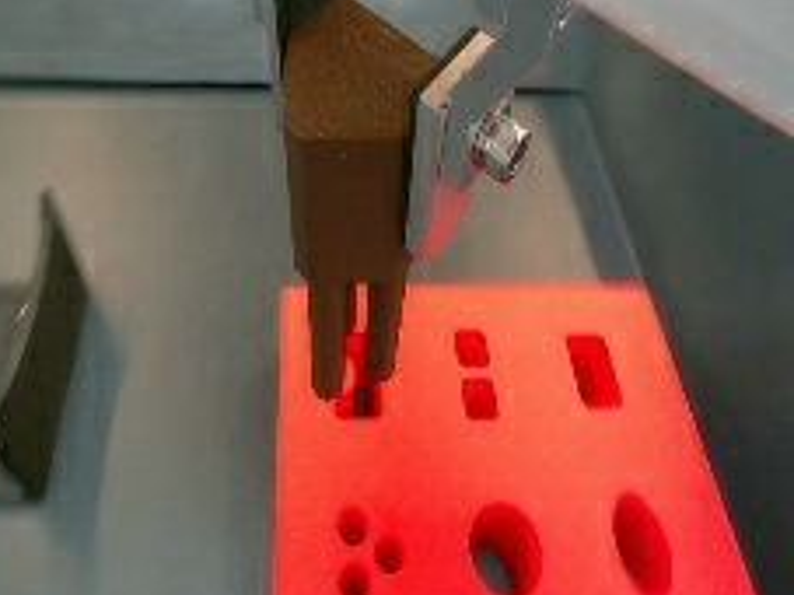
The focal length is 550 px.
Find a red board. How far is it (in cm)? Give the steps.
Position in the image: (529, 523)
Opposite edges: (278, 504), (718, 504)
Size in the image = 718 − 278 = 440 px
Physical size ≈ 22.6 cm
Distance = focal length × physical size ÷ size in the image = 550 × 22.6 ÷ 440 = 28.2 cm
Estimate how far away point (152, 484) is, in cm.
32.7
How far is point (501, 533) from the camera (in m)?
0.289
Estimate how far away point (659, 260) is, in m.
0.396
